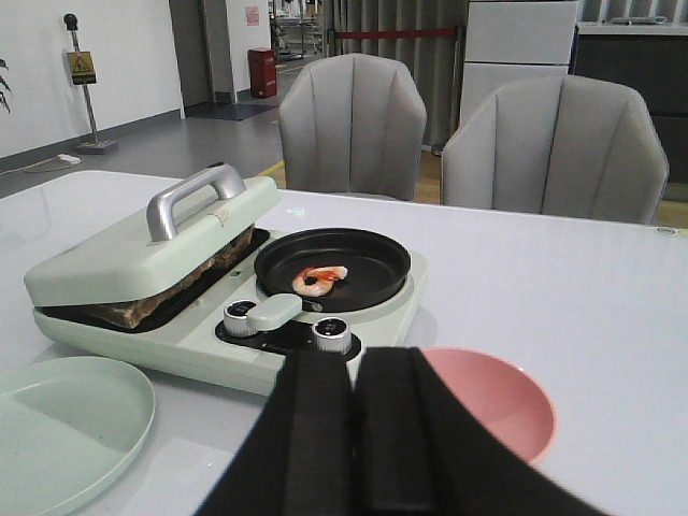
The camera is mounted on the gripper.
<question>Guess how far the black pan at (369,271) is from the lens. I need it in meters. A rough figure will do.</question>
<answer>0.58 metres</answer>
<question>For this image, determine the depth of point (432,450). I need it in meters. A rough figure will do.</question>
<answer>0.08 metres</answer>
<question>how far apart point (565,392) and the black pan at (369,271)
I need it in meters. A rough figure will do.</question>
<answer>0.22 metres</answer>
<question>Point (485,185) — depth, in meters? A rough figure will do.</question>
<answer>1.30 metres</answer>
<question>Relative to the camera, is point (490,444) nearer than point (628,377)?</question>
<answer>yes</answer>
<question>Which sits in front relative to the camera, point (515,110) or point (568,223)?</question>
<answer>point (568,223)</answer>
